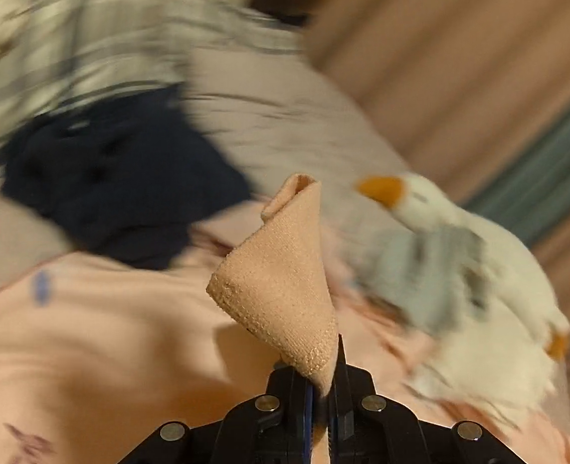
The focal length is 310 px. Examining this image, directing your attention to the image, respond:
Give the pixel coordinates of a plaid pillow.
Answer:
[71, 45]

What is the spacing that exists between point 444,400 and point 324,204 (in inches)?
15.54

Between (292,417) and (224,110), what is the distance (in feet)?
1.821

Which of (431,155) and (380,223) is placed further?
(431,155)

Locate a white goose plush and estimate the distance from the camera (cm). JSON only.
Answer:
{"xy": [463, 261], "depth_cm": 51.3}

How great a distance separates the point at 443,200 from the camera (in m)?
0.706

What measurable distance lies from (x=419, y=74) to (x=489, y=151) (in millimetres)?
390

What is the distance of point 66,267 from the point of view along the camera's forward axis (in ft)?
0.881

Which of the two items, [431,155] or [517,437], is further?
[431,155]

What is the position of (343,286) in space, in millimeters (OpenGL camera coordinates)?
(88, -82, -459)

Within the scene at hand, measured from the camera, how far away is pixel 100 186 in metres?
0.236

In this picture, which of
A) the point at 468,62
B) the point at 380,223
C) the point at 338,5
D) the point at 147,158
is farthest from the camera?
the point at 338,5

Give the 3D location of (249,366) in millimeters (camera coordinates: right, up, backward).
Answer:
(-42, -147, -319)

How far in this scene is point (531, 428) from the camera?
421 millimetres

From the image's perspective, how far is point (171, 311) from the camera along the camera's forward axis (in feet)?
1.034

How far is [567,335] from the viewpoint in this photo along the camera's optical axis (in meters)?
0.571

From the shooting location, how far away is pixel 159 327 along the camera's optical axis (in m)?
0.295

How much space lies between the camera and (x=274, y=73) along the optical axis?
0.643m

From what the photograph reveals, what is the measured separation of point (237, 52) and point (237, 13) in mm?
244
